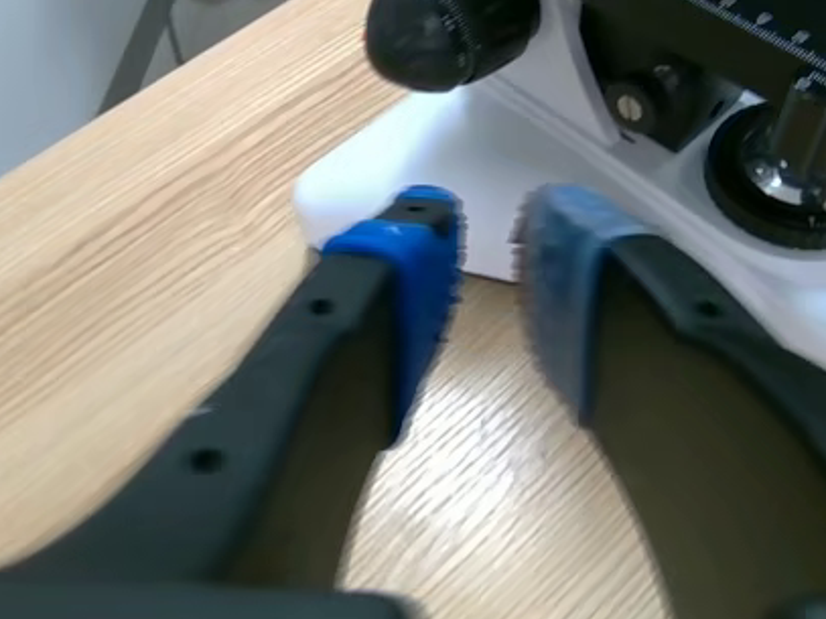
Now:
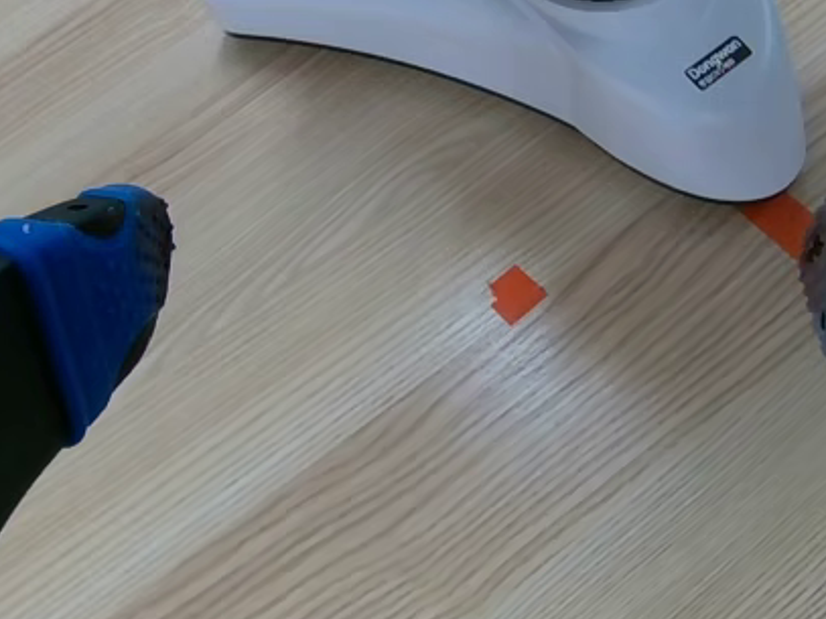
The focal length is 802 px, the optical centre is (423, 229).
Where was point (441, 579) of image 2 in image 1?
out of view
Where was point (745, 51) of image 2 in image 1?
out of view
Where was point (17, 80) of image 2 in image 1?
[54, 299]
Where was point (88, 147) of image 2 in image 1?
[161, 384]
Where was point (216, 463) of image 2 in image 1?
out of view
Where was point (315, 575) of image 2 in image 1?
out of view
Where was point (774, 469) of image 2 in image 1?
out of view
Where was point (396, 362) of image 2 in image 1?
out of view
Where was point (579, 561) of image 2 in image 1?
out of view
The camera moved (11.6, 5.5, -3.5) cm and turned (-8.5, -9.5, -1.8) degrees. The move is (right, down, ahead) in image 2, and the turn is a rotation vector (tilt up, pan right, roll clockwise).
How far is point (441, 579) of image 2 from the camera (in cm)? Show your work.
In image 1: out of view, so can't triangulate
Depth ≈ 27.5 cm
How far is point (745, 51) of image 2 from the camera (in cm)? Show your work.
In image 1: out of view, so can't triangulate
Depth ≈ 28.5 cm
